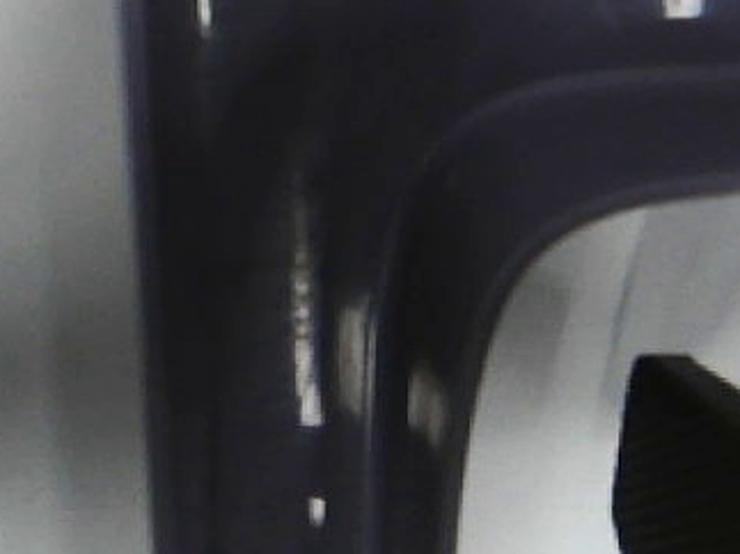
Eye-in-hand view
Please give the horizontal and the vertical move that line up the jaws with the handle located at (x=262, y=330). Roughly is fine.
Answer: Right: 0 centimeters and up: 1 centimeter
